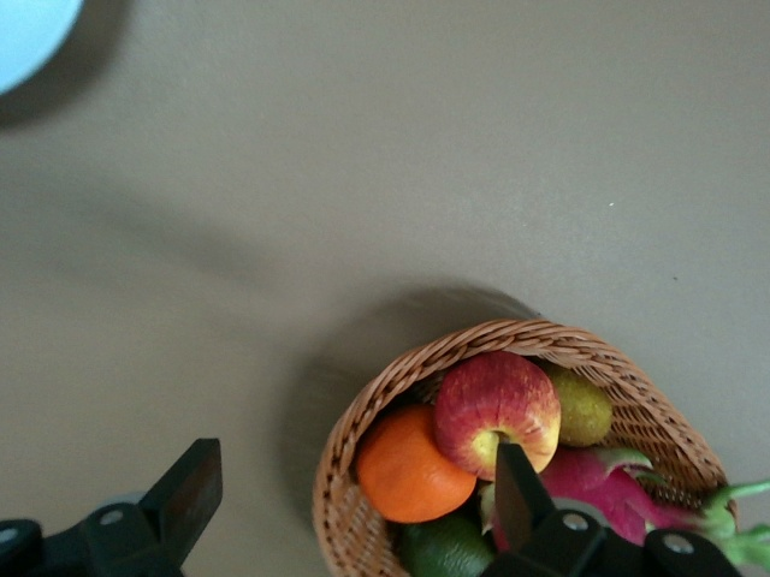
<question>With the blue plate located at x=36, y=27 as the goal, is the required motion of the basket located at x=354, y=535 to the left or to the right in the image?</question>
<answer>left</answer>
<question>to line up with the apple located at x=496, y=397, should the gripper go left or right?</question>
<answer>right</answer>
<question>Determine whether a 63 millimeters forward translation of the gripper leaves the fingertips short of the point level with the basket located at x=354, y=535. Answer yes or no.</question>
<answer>yes</answer>
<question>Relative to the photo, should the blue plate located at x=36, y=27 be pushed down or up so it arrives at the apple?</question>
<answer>down</answer>
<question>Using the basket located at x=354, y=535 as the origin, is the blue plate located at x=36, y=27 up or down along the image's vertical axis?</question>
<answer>up</answer>
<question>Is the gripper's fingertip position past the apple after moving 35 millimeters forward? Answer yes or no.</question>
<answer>no</answer>
